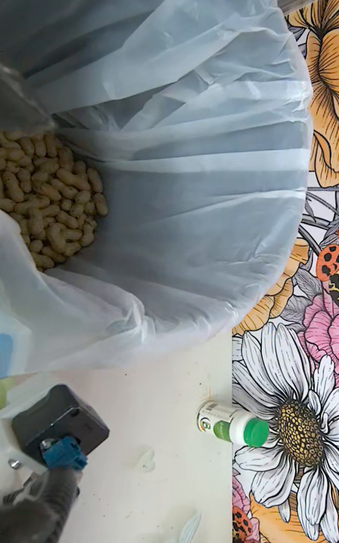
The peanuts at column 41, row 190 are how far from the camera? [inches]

16 inches

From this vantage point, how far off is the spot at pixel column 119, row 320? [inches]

7 inches

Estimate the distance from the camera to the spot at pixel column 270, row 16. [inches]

10 inches

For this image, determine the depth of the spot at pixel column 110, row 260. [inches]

15 inches

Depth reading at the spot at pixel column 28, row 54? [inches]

13 inches

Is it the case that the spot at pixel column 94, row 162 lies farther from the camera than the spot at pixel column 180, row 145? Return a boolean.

True

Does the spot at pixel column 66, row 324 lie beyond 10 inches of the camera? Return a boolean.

False

